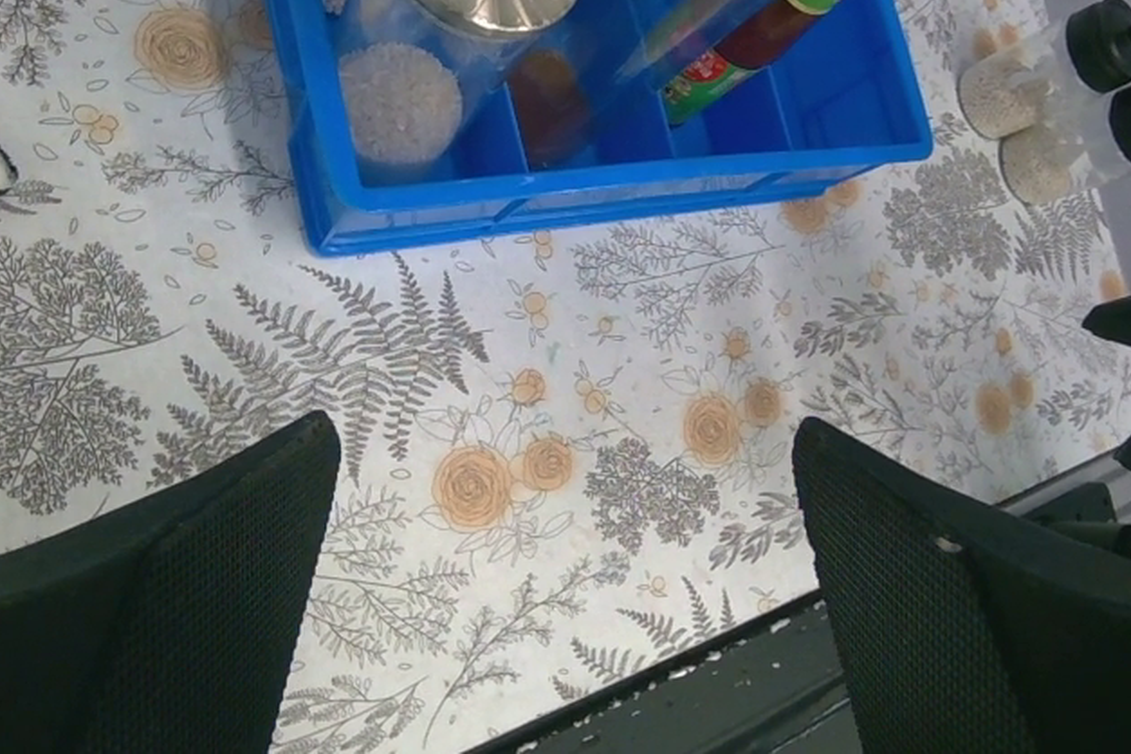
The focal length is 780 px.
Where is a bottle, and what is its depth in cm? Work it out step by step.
Pixel: (1083, 58)
Edges: (1062, 22), (1097, 97)
Apparent span = √((1097 - 1062)² + (97 - 22)²) = 83 px
Actual span ≈ 5.9 cm
Distance = focal length · actual span / apparent span = 780 · 5.9 / 83 = 55.4 cm
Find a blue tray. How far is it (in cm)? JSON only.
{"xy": [821, 118], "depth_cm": 50.1}
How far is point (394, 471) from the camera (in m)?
0.354
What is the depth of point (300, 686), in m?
0.321
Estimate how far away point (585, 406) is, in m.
0.407
